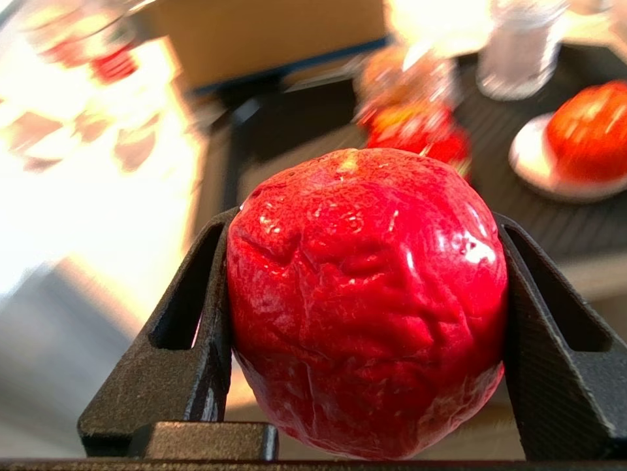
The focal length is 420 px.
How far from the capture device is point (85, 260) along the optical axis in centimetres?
44.7

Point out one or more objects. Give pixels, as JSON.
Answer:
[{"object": "glossy red apple-like fruit", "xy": [365, 294]}]

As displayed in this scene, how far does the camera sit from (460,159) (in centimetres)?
37.2

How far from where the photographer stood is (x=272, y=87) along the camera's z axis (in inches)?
22.08

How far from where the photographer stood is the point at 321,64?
560 millimetres

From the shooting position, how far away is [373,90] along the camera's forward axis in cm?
43.9
